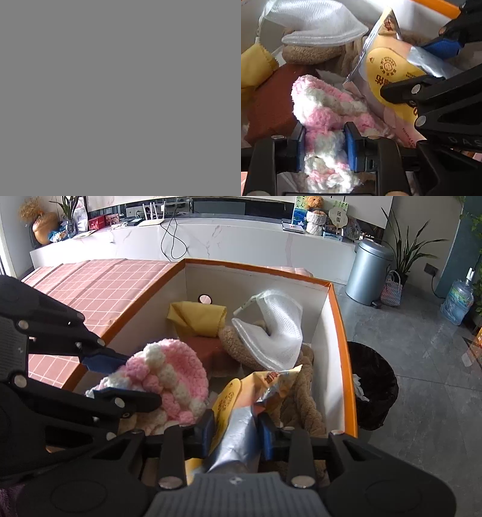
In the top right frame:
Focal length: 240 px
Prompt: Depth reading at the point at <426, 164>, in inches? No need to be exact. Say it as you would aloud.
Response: three inches

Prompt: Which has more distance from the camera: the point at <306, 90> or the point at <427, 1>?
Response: the point at <427, 1>

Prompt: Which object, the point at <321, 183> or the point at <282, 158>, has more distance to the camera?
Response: the point at <321, 183>

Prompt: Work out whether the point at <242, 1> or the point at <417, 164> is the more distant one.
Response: the point at <242, 1>

